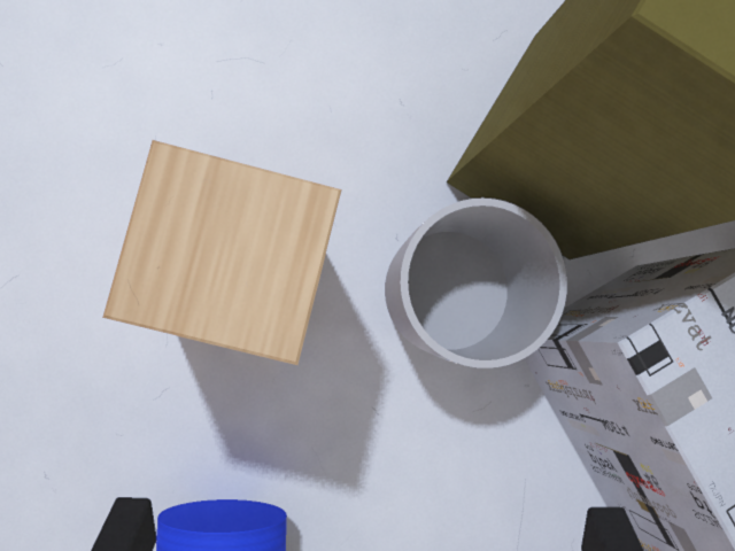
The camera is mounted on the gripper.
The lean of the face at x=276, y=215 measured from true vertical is 90 deg.
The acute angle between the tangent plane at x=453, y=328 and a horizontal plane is 0 deg.
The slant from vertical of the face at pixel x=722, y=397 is 90 deg.
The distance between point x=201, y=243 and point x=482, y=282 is 14.7 centimetres.
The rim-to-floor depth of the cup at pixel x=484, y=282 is 5.1 centimetres.
